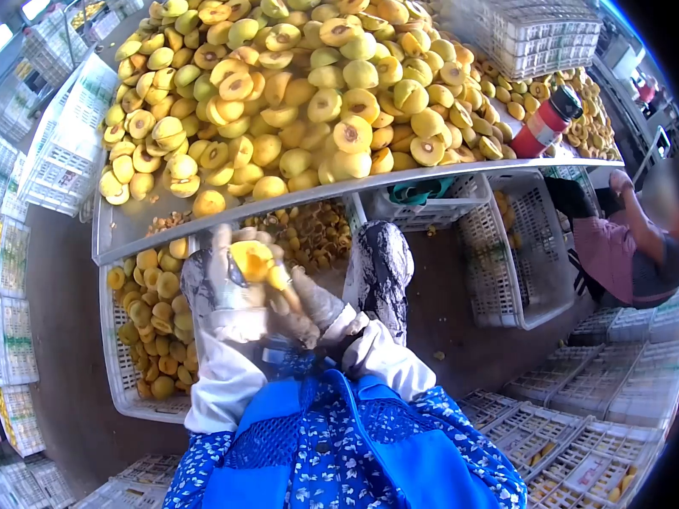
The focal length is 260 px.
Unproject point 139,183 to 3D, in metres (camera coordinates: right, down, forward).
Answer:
(-0.439, -0.165, 0.439)

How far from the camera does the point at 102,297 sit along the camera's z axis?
0.511m

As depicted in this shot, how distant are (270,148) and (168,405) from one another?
73.3 centimetres

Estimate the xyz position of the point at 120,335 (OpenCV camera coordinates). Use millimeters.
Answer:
(-653, 244, 548)

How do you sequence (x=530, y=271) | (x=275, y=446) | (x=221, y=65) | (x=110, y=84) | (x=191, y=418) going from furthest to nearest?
1. (x=530, y=271)
2. (x=110, y=84)
3. (x=221, y=65)
4. (x=191, y=418)
5. (x=275, y=446)

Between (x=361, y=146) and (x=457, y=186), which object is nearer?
(x=361, y=146)

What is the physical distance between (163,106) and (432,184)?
0.683 meters

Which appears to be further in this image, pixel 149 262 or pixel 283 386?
pixel 149 262

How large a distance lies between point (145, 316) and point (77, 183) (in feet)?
1.658

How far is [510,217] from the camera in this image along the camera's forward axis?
914 millimetres

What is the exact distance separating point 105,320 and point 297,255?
0.604 m

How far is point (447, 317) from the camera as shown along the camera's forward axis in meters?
0.841

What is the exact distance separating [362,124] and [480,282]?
73.5 cm

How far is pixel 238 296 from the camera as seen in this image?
298mm

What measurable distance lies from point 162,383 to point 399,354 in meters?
0.691

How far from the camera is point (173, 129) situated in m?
0.410

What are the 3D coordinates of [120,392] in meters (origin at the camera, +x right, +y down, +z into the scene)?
(-0.622, 0.401, 0.471)

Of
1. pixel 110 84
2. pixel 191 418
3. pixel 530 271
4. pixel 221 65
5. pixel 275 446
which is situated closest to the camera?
pixel 275 446

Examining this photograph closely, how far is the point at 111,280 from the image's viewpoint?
1.775 feet

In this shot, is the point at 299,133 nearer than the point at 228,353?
No

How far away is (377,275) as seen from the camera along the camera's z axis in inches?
16.99

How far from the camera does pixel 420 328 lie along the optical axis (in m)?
0.842

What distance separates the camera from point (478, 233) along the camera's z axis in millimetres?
797
